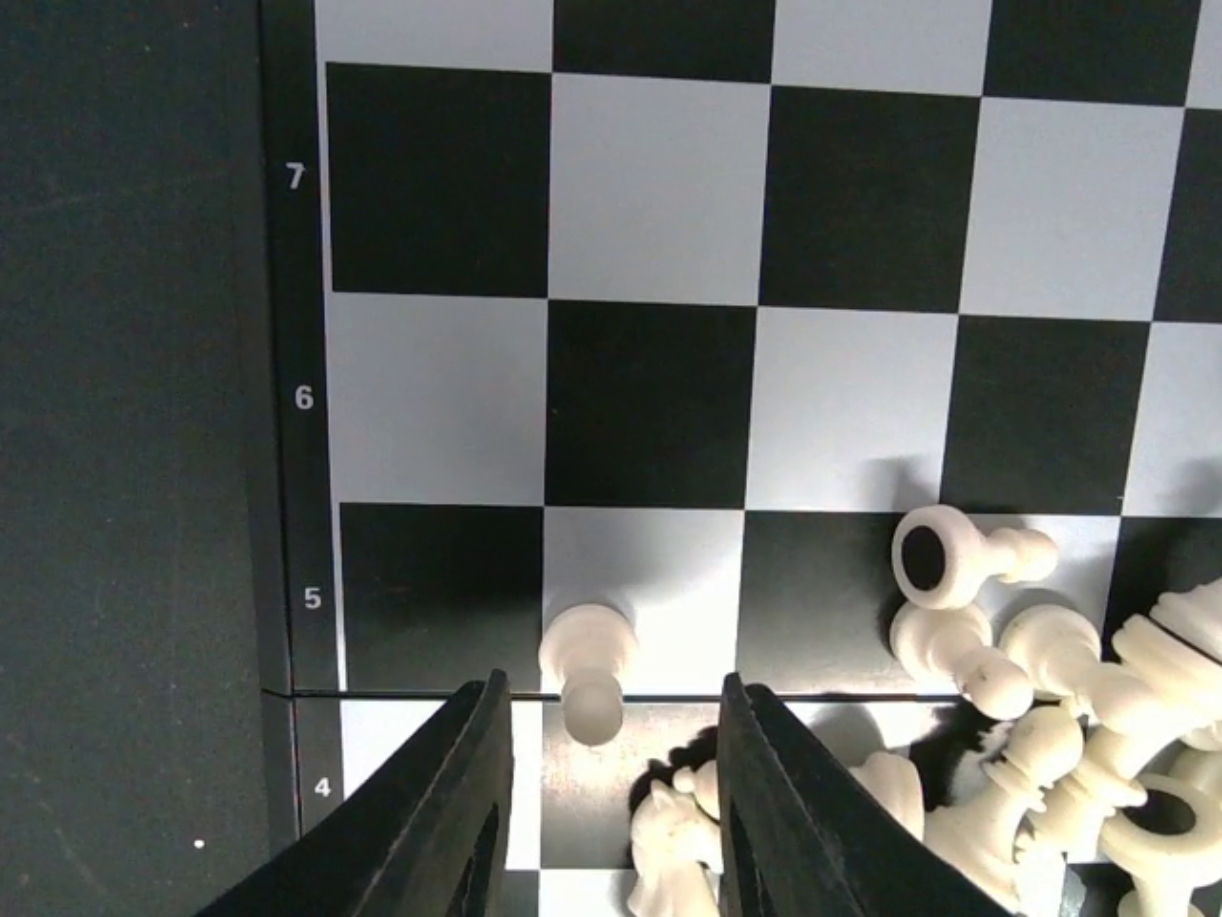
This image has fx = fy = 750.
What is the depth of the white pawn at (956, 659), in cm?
10.9
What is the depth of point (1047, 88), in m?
0.109
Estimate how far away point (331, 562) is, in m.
0.117
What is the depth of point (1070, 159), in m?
0.111
